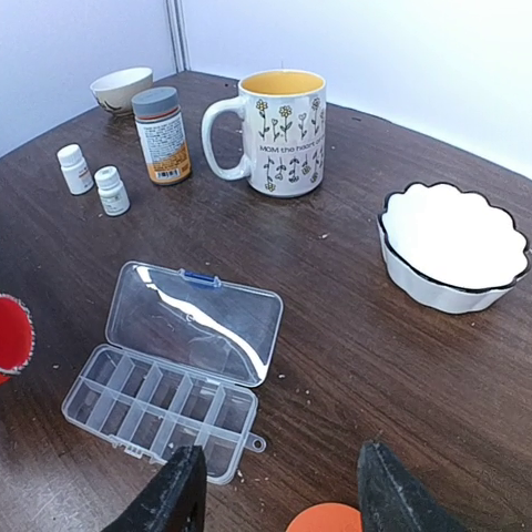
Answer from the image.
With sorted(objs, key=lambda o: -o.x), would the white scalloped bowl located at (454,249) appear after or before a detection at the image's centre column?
Before.
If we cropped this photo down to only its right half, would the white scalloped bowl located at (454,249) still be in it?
Yes.
